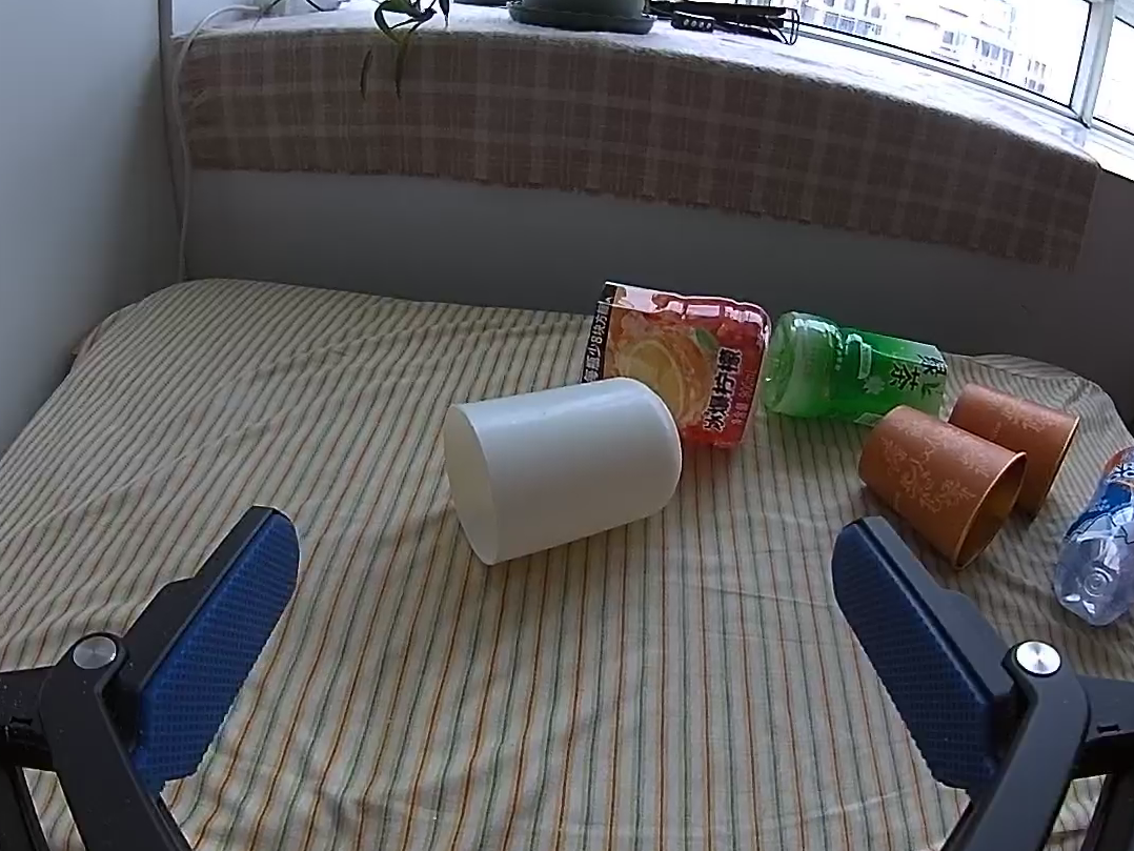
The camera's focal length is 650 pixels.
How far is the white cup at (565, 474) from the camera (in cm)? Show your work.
True span ≈ 6.9 cm
Endpoints: (551, 389), (577, 540)
Apparent span = √((577 − 551)² + (540 − 389)²) = 153 px
Distance = focal length × true span ÷ apparent span = 650 × 6.9 ÷ 153 = 29.3 cm
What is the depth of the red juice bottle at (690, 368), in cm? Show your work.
True span ≈ 9.3 cm
Endpoints: (587, 345), (757, 383)
Apparent span = √((757 − 587)² + (383 − 345)²) = 174 px
Distance = focal length × true span ÷ apparent span = 650 × 9.3 ÷ 174 = 34.7 cm
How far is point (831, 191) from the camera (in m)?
0.533
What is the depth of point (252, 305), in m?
0.460
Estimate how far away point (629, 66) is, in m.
0.492
